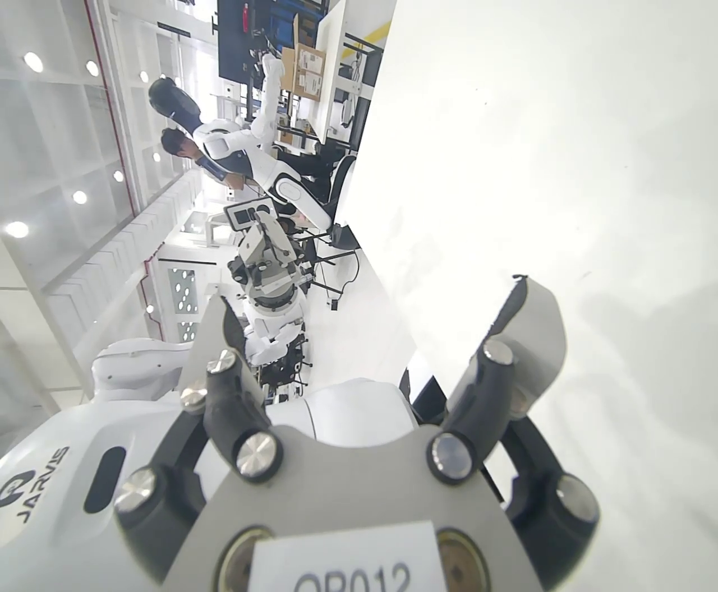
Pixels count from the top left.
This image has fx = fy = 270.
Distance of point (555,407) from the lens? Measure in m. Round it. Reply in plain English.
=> The range from the camera to point (555,407) is 0.18 m.
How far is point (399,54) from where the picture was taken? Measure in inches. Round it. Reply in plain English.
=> The z-distance from the camera to point (399,54) is 17 in.
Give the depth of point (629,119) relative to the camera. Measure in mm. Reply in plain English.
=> The distance between the lens and point (629,119) is 154 mm.
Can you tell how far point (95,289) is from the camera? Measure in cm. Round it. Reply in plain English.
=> From where the picture was taken, point (95,289) is about 361 cm away.
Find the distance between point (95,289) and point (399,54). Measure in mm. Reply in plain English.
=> distance from point (95,289) to point (399,54) is roughly 5112 mm
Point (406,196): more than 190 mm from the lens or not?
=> yes
